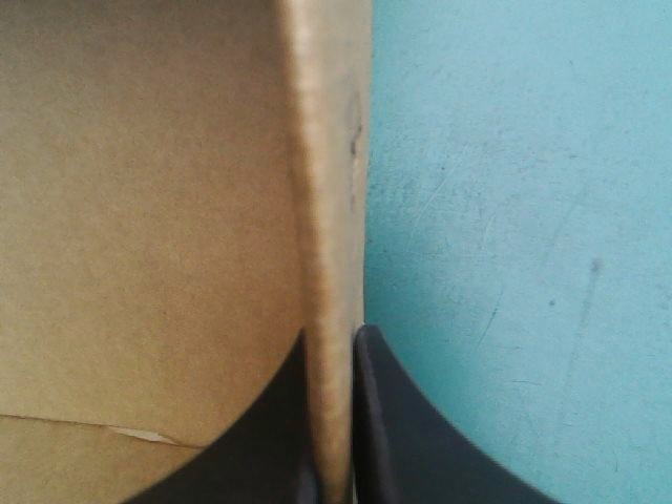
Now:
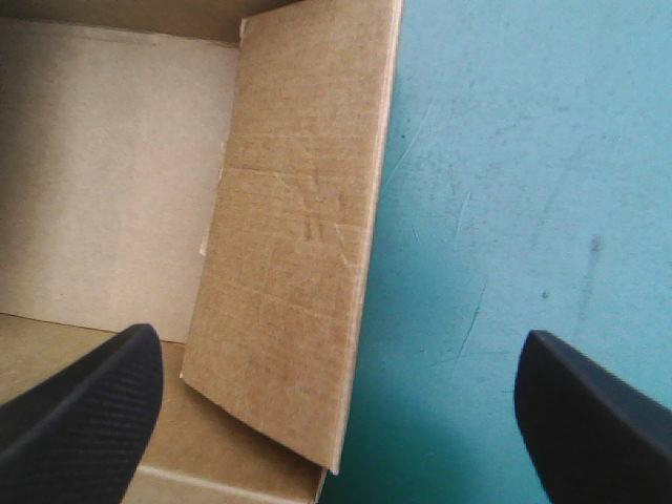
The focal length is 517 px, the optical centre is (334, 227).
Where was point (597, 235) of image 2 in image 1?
[597, 258]
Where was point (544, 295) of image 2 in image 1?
[551, 303]
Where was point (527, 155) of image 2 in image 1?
[542, 190]
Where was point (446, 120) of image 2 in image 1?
[478, 158]
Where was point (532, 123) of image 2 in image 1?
[547, 165]
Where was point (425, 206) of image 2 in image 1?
[457, 223]
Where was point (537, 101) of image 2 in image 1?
[551, 149]
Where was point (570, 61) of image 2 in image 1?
[579, 121]
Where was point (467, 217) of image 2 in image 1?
[491, 235]
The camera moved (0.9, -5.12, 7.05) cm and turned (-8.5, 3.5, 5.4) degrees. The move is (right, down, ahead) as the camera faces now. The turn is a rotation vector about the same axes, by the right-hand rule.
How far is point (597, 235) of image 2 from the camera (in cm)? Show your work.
Match in image 1: (597, 258)
Lens distortion: small
With the camera's turn undone = (597, 258) rotated by (8.5, -3.5, -5.4) degrees = (558, 159)
Shift in y = 159 - 235 = -76 px
Pixels from centre = 159 - 227 = -68 px
Depth = (focal length · move down - pixels from centre · move ahead) / shift = (517 · (-5.12) - (-68) · 7.05) / (-76) = (-2647.04 - (-479.4)) / (-76) = -2167.64 / (-76) = 28.5 cm
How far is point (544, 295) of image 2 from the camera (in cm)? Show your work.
Match in image 1: (551, 303)
Lens distortion: small
With the camera's turn undone = (551, 303) rotated by (8.5, -3.5, -5.4) degrees = (516, 206)
Shift in y = 206 - 295 = -89 px
Pixels from centre = 206 - 227 = -21 px
Depth = (focal length · move down - pixels from centre · move ahead) / shift = (517 · (-5.12) - (-21) · 7.05) / (-89) = (-2647.04 - (-148.05)) / (-89) = -2498.99 / (-89) = 28.1 cm
